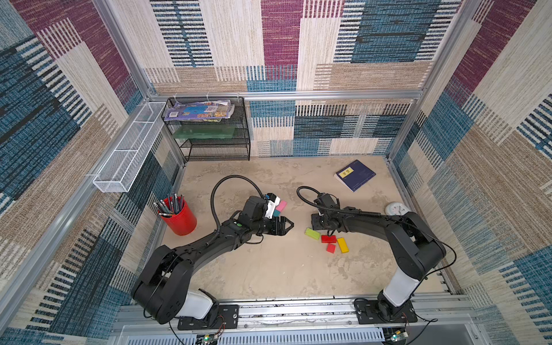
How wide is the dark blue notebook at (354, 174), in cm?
17.8
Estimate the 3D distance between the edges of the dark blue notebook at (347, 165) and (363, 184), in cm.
13.3
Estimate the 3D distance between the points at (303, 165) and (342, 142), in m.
0.253
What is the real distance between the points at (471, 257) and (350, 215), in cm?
49.2
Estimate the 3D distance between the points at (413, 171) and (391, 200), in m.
0.194
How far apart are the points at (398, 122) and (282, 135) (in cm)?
59.1
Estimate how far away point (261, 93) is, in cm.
97.2
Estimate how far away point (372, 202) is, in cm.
105.0
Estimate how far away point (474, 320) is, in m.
0.745
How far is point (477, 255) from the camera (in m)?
0.742
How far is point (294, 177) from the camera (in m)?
1.146
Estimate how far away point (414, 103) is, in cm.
100.8
